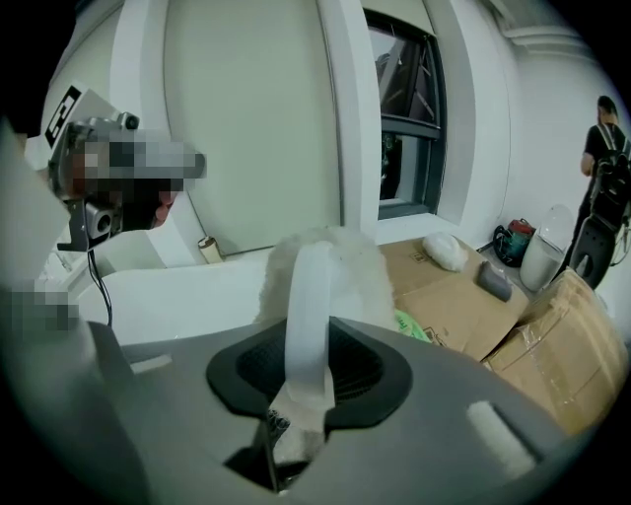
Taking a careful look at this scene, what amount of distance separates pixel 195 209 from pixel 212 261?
0.298 m

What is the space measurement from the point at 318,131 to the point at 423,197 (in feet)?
3.382

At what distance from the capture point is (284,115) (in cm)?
52.2

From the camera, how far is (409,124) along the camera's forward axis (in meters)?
0.686

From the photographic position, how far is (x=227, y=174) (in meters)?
0.606

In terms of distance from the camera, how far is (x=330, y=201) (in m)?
0.776

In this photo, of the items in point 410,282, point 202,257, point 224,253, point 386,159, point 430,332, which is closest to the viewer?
point 430,332

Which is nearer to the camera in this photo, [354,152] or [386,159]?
[354,152]

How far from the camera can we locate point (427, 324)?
0.290 m

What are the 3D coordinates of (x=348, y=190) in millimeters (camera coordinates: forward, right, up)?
(688, 159, 277)

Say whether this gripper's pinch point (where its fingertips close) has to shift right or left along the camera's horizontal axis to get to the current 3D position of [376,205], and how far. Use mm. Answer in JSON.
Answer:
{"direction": "right", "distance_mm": 276}

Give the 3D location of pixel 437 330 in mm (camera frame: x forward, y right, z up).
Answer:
(272, 293, -200)

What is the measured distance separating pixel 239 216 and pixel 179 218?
0.297 metres

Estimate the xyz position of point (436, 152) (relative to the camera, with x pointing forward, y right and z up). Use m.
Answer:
(0.813, 0.898, 0.712)

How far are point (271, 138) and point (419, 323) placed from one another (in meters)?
0.856

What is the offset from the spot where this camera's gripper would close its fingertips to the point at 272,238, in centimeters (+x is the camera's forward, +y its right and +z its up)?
(72.6, -23.9, 10.9)

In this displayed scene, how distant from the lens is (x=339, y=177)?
71.0 cm

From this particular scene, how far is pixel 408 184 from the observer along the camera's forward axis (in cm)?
113.5

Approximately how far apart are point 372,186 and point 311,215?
354 mm

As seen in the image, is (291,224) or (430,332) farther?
(291,224)

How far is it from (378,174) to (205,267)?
864mm

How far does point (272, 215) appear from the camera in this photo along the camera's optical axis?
76.2 centimetres

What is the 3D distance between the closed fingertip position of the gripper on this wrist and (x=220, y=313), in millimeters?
563

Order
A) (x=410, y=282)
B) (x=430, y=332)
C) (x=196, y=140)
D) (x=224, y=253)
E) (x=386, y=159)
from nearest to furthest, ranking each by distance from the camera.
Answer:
1. (x=430, y=332)
2. (x=410, y=282)
3. (x=196, y=140)
4. (x=224, y=253)
5. (x=386, y=159)

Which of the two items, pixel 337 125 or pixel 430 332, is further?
pixel 337 125

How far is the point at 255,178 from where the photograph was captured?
2.120 ft

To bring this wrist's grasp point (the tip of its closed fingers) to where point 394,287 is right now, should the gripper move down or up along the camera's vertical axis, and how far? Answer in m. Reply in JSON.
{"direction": "down", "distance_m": 0.063}
